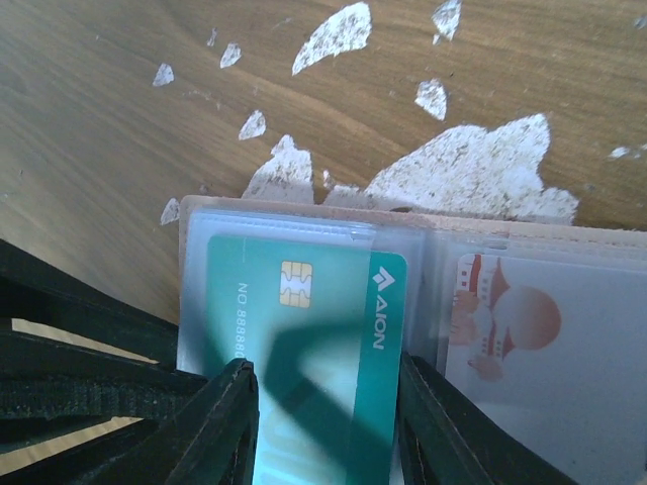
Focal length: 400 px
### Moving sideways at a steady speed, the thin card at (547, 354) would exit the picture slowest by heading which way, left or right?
left

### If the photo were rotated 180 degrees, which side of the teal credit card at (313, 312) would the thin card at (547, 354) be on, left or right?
left

